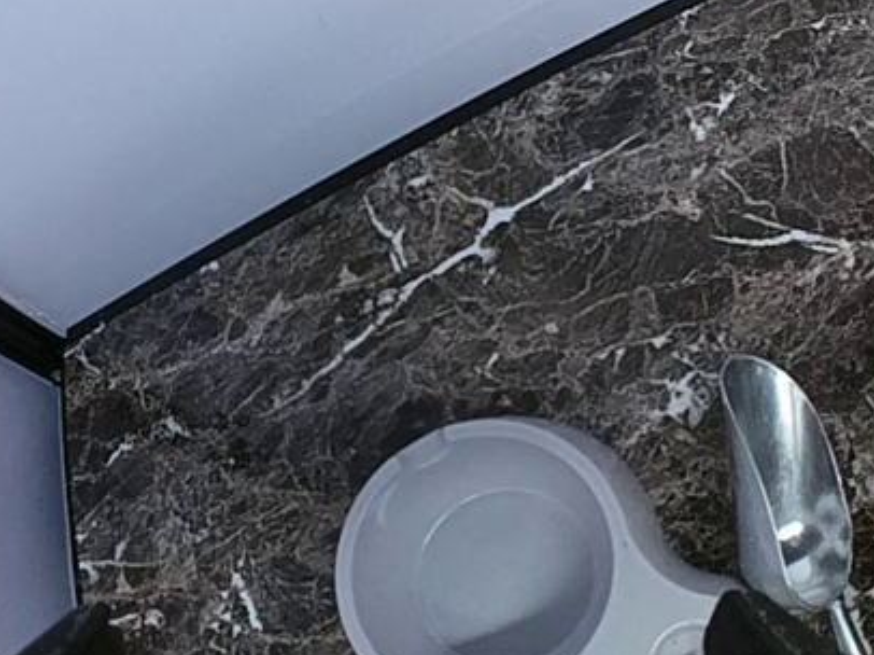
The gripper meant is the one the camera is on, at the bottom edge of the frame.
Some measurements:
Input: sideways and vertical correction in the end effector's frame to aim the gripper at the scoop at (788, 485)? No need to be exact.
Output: Right: 154 millimeters / down: 106 millimeters
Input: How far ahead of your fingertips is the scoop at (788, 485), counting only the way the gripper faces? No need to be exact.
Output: 142 millimeters
